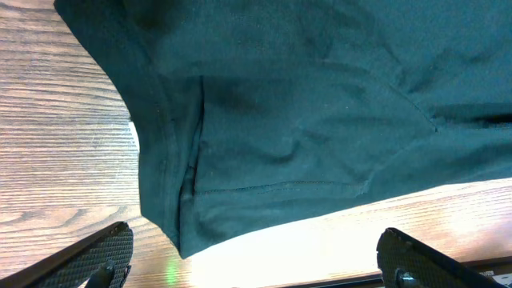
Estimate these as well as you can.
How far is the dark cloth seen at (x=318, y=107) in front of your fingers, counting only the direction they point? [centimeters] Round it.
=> 10 centimeters.
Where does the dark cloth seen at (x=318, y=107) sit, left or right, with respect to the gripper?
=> Right.
